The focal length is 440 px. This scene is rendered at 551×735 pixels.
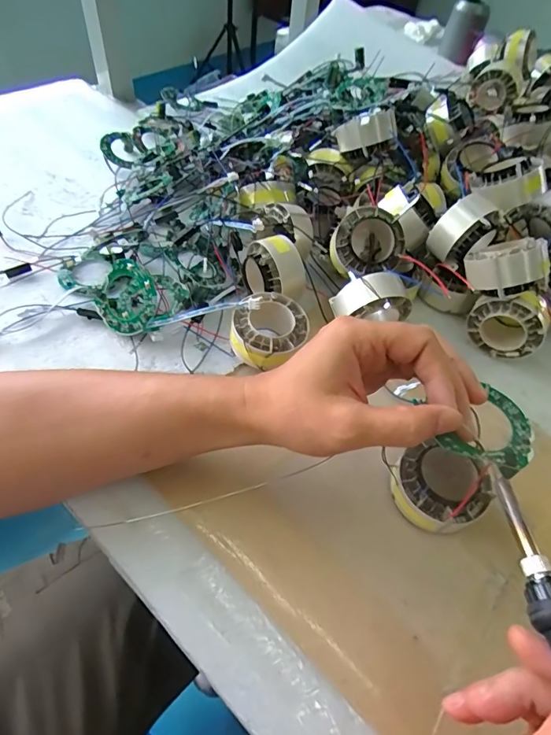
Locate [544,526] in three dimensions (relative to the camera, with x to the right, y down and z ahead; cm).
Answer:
(20.6, 12.2, 34.0)

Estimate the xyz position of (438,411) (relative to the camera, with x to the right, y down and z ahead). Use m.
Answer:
(0.089, 0.024, 0.243)

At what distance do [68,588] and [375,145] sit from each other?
0.545 meters

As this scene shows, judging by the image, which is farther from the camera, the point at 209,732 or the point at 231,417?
the point at 209,732

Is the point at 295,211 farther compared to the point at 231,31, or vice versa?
the point at 231,31

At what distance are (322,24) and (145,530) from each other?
0.889 meters

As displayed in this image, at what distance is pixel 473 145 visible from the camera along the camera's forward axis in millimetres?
501

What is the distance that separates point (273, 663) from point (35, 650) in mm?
223

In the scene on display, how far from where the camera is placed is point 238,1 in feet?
6.871

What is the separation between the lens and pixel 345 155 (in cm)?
51.7

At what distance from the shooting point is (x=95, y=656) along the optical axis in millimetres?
371

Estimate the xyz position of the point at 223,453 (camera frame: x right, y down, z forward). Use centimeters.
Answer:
(-4.0, 6.6, 34.2)

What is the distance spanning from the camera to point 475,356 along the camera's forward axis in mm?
429

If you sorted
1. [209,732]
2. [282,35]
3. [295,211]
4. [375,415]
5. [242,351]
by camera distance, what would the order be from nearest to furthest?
[375,415], [242,351], [295,211], [209,732], [282,35]

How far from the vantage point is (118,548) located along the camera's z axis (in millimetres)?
308

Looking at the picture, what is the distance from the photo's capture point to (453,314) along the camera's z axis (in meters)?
0.466

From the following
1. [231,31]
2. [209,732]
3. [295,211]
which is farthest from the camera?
[231,31]

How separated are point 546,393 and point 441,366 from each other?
0.233m

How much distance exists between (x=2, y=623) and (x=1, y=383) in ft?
0.781

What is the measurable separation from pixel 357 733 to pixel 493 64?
805 millimetres

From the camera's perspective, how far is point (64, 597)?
0.398 m

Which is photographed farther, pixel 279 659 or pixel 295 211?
pixel 295 211

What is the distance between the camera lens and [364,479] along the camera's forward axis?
341mm
